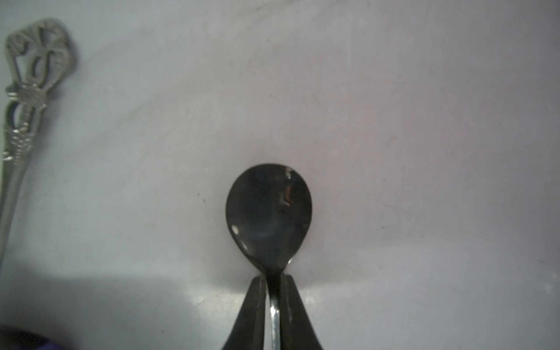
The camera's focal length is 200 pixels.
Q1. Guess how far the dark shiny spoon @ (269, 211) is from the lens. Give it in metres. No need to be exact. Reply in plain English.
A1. The z-distance from the camera to the dark shiny spoon @ (269, 211) is 0.08 m.

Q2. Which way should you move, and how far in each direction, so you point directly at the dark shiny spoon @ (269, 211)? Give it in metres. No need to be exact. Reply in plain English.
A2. The sideways and vertical offset from the gripper's axis to the dark shiny spoon @ (269, 211) is 0.00 m to the left and 0.04 m up.

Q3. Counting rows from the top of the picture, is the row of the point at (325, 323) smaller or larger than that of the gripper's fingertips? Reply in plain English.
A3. The row number is larger for the point at (325, 323).

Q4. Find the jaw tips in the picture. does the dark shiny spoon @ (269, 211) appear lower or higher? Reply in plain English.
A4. In the picture, the dark shiny spoon @ (269, 211) appears higher than the jaw tips.

